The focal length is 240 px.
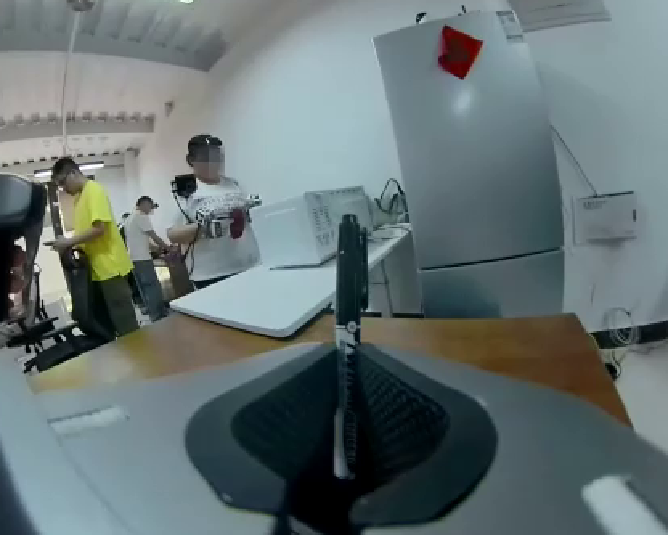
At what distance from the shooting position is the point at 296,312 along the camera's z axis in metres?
0.519

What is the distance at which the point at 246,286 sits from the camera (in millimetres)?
807

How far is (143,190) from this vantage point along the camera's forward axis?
381.2cm

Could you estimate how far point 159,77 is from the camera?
2.002 m

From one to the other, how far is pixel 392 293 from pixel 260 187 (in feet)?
4.682

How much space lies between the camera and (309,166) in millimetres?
1682

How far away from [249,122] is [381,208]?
1.497 m

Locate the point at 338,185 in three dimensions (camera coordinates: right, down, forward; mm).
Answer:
(24, -565, 1610)

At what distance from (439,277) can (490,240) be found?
0.701ft

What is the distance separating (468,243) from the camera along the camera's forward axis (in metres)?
0.726

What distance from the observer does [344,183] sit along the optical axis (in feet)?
5.181

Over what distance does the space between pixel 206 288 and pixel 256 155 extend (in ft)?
4.925

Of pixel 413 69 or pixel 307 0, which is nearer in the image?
pixel 413 69

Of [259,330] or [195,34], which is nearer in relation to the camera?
[259,330]

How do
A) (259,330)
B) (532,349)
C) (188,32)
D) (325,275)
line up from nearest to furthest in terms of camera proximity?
(532,349) < (259,330) < (325,275) < (188,32)

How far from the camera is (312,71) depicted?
54.92 inches

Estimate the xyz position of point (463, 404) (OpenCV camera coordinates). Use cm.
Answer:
(3.8, 4.3, 6.5)

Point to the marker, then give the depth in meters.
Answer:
(347, 291), 0.113 meters
